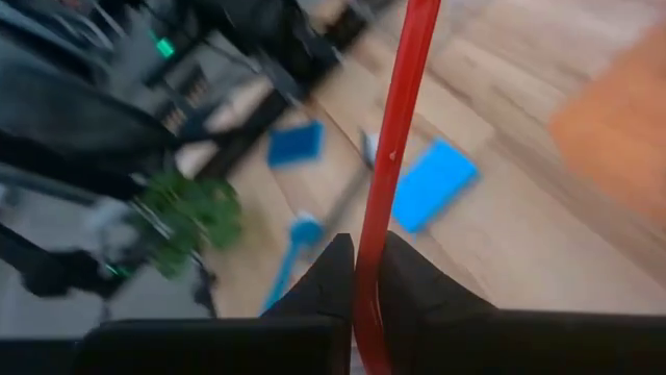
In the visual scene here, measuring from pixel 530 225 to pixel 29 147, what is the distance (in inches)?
25.00

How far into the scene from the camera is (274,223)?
0.531m

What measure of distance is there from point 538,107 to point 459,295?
37.8cm

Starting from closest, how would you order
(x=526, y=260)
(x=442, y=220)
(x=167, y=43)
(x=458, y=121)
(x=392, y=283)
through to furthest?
(x=392, y=283), (x=526, y=260), (x=442, y=220), (x=458, y=121), (x=167, y=43)

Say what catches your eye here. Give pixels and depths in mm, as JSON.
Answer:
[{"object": "red brush", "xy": [401, 136], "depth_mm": 86}]

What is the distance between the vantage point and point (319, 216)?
0.484m

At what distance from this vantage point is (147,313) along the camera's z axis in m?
0.642

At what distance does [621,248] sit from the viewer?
0.284m

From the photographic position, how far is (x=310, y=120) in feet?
1.869

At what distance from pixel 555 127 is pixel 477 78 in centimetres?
11.5

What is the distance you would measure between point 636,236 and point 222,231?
1.528 ft

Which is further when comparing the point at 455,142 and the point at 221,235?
the point at 221,235

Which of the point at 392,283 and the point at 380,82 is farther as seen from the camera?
the point at 380,82

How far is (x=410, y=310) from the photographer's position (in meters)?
0.067

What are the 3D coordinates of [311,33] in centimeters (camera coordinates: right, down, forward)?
(-3.2, -26.7, 57.7)

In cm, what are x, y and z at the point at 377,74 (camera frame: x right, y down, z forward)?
(7.3, -17.8, 52.0)

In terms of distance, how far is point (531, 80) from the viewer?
1.250ft

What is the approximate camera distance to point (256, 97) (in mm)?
681
